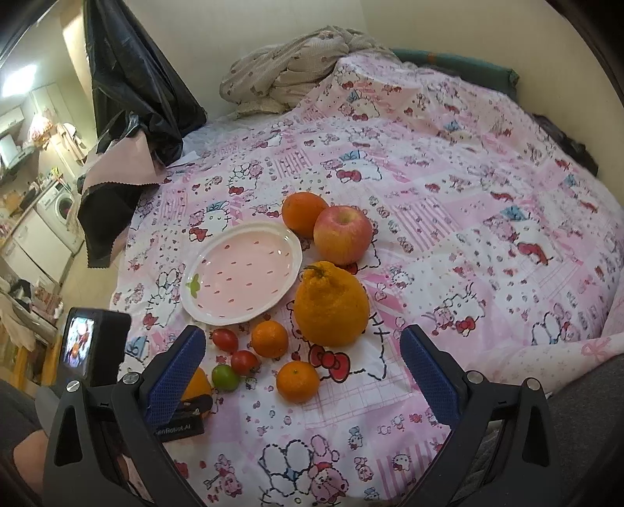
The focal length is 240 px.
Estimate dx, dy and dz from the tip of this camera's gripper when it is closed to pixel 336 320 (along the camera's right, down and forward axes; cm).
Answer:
(3.2, 2.2, 9.4)

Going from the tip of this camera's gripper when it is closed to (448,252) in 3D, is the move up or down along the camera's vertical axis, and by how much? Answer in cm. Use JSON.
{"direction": "up", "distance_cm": 4.6}

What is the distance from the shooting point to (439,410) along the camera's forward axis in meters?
0.065

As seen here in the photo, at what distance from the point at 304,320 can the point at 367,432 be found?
13.4 centimetres

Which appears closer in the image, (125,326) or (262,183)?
(125,326)

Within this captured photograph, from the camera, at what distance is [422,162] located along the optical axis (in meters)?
0.437

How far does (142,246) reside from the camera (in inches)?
19.19

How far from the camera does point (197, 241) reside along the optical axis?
454mm

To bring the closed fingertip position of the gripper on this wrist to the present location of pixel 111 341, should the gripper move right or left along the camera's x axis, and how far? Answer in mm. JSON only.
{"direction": "left", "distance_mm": 133}

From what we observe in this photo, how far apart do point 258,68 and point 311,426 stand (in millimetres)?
1293

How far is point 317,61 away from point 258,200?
2.261 feet

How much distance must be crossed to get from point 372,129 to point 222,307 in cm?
60.4

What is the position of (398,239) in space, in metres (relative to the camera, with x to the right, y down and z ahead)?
(0.141, -0.029, 0.334)

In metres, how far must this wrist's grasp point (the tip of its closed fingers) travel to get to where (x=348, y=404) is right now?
0.142

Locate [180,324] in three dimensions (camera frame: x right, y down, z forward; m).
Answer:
(-0.184, 0.098, 0.323)

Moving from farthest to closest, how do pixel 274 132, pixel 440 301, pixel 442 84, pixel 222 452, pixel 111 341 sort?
pixel 274 132, pixel 442 84, pixel 440 301, pixel 222 452, pixel 111 341

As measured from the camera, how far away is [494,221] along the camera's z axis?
28.8 cm

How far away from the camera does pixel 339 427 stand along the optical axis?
0.190 meters

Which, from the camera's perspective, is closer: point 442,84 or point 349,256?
point 349,256

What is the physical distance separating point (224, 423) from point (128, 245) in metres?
0.508

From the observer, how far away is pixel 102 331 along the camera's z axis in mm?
116

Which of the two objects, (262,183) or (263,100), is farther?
(263,100)

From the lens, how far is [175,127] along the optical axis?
29.32 inches

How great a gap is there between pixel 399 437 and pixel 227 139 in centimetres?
107.8

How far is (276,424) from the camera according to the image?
0.675 ft

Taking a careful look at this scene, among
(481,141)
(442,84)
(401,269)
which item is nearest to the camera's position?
(401,269)

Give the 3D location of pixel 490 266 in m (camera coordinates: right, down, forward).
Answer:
(0.252, 0.009, 0.249)
